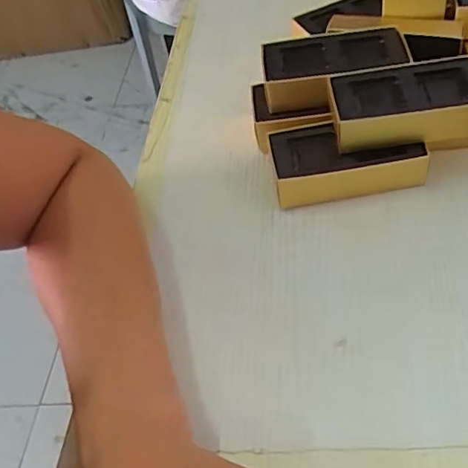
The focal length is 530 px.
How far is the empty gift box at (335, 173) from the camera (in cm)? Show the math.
Opposite edges: (275, 175), (427, 149)
True span ≈ 11.7 cm
Span in pixels = √((427 − 275)² + (175 − 149)²) = 154 px
Distance from the camera = focal length × true span / span in pixels = 530 × 11.7 / 154 = 40.3 cm
